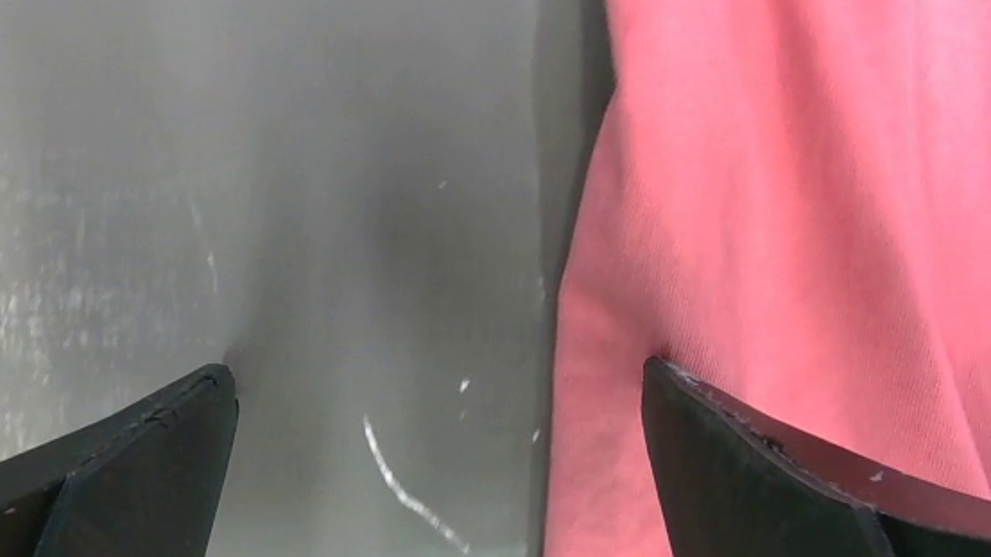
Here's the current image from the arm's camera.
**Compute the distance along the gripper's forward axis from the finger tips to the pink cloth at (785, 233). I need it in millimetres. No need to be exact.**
27 mm

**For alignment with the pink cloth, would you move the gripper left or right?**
right

